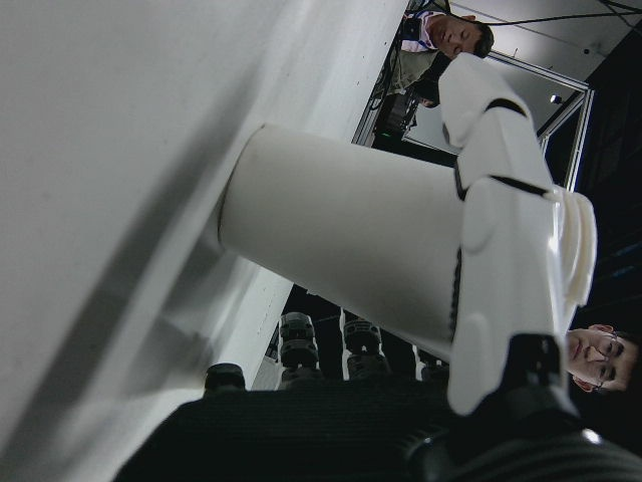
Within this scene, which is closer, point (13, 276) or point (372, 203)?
point (13, 276)

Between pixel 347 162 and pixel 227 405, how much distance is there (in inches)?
3.71

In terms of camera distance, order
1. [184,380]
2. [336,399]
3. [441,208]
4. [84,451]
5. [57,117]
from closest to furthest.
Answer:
[57,117], [336,399], [84,451], [441,208], [184,380]

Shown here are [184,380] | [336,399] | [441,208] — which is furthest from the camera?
[184,380]

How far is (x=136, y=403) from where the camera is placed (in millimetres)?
154

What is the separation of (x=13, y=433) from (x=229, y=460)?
0.139ft

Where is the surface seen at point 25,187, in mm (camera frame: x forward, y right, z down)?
(69, -44, -9)

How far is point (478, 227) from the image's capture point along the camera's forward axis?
0.087 m

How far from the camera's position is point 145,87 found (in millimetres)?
91

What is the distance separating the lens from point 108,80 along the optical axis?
0.258 ft

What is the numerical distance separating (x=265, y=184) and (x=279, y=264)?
3.0cm

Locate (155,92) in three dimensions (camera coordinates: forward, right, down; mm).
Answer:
(95, -34, -31)

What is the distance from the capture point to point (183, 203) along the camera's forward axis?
130 millimetres

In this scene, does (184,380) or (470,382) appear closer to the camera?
(470,382)

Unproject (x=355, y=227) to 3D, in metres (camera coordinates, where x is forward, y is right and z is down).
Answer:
(0.151, 0.011, -0.006)

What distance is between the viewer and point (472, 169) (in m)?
0.096

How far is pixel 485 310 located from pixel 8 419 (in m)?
0.089

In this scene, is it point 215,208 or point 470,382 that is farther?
point 215,208

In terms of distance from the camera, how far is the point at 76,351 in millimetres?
102

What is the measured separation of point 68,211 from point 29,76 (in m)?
0.026

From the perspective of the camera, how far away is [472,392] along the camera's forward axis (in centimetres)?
7.9

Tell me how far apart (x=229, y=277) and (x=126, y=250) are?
115mm

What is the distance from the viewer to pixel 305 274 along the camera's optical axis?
16.5cm
